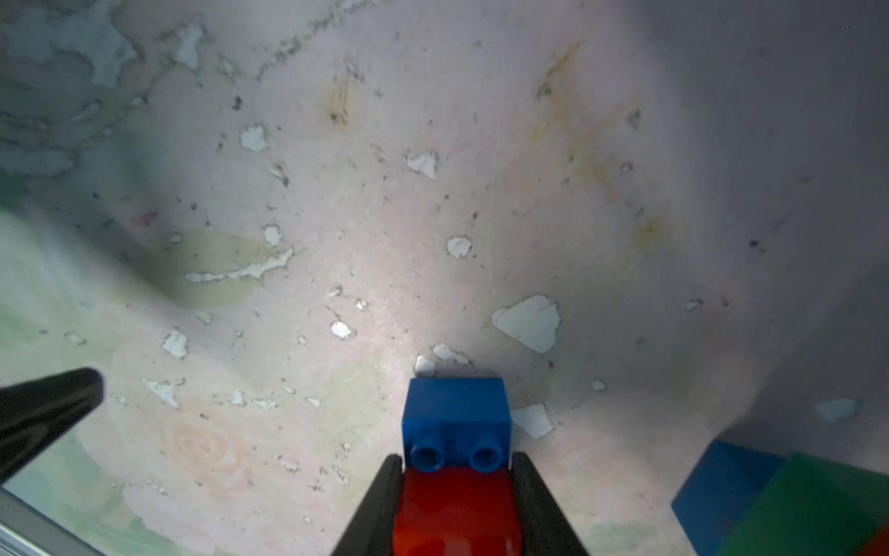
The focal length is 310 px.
the blue brick seen at x=455, y=421 grip opening: 3.1 centimeters.
the red lego brick seen at x=458, y=514 distance from the blue brick seen at x=455, y=421: 2.1 centimeters.
